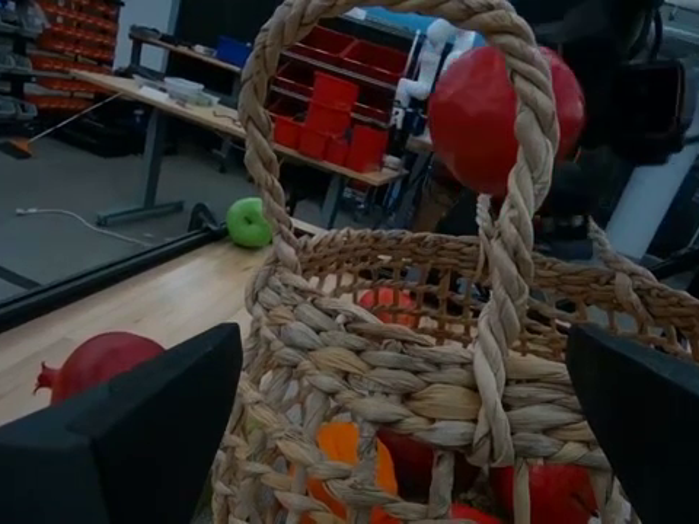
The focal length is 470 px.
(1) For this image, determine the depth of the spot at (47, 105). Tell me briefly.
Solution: Estimated at 421.8 centimeters.
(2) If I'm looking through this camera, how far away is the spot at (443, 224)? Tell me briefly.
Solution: Roughly 75.2 centimeters.
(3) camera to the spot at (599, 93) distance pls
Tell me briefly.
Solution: 31.1 centimeters.
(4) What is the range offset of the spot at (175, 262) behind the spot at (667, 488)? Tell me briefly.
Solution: 56.9 centimeters behind.
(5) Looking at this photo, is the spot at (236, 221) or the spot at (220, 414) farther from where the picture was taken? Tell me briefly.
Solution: The more distant is the spot at (236, 221).
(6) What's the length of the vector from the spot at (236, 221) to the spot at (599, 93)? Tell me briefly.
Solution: approx 54.3 centimeters
